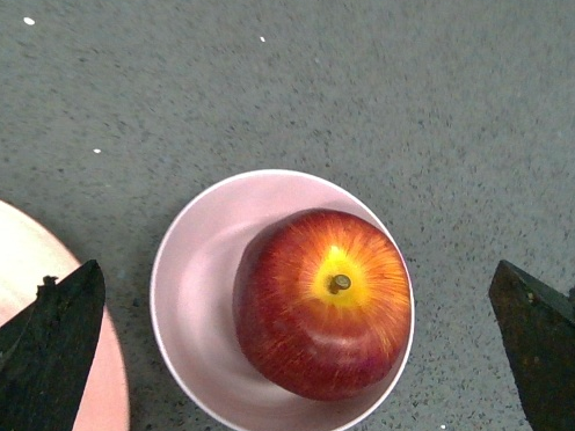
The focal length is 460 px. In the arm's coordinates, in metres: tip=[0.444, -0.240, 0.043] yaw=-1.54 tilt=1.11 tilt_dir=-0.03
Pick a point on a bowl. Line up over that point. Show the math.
Bowl: at (205, 241)
Spot straight below the gripper: (228, 388)
Offset right in the picture: about -0.015 m
Offset up in the picture: about 0.071 m
Picture right, in the arm's axes = (cos(yaw), sin(yaw)) = (cos(-1.54), sin(-1.54)) = (0.031, -1.000)
Picture up, in the arm's axes = (-sin(yaw), cos(yaw)) = (1.000, 0.031)
Move = offset right * picture right + offset up * picture up = -0.015 * (0.031, -1.000) + 0.071 * (1.000, 0.031) = (0.071, 0.017) m
Target = tip + move = (0.444, -0.240) + (0.071, 0.017) = (0.515, -0.223) m
Length of the move = sqrt(0.071^2 + 0.017^2) = 0.073 m
Lined up to begin with (within 0.02 m)? 0.073 >= 0.02, so no
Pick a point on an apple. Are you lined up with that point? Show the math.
Apple: at (321, 293)
Spot straight below the gripper: (228, 388)
Offset right in the picture: about 0.030 m
Offset up in the picture: about 0.027 m
Picture right, in the arm's axes = (cos(yaw), sin(yaw)) = (cos(-1.54), sin(-1.54)) = (0.031, -1.000)
Picture up, in the arm's axes = (-sin(yaw), cos(yaw)) = (1.000, 0.031)
Move = offset right * picture right + offset up * picture up = 0.030 * (0.031, -1.000) + 0.027 * (1.000, 0.031) = (0.028, -0.029) m
Target = tip + move = (0.444, -0.240) + (0.028, -0.029) = (0.472, -0.269) m
Length of the move = sqrt(0.028^2 + (-0.029)^2) = 0.040 m
Lined up (within 0.02 m)? 0.040 >= 0.02, so no
